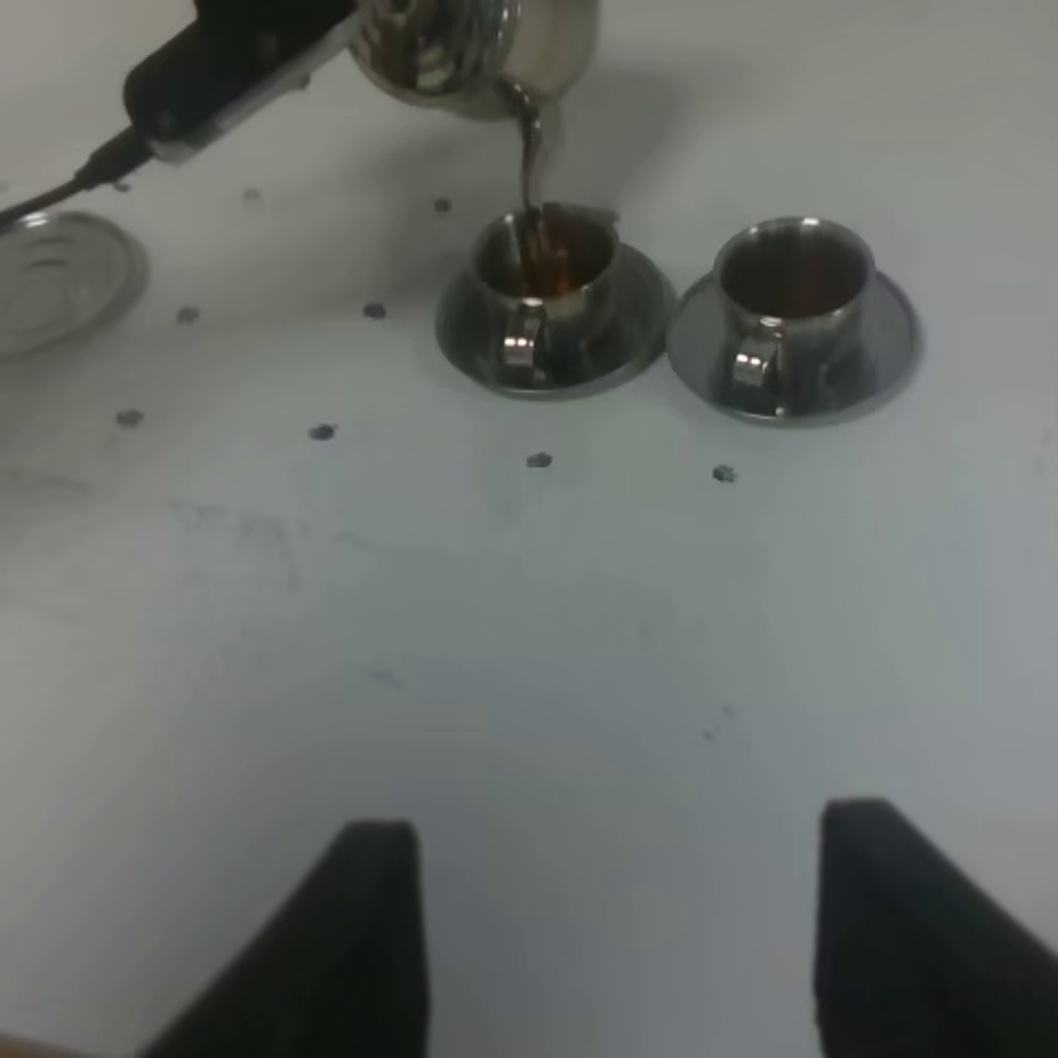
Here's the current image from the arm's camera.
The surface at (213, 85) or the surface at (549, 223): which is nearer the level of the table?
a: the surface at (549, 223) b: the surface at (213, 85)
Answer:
a
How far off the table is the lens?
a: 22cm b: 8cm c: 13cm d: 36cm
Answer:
d
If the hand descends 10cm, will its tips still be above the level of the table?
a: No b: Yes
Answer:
b
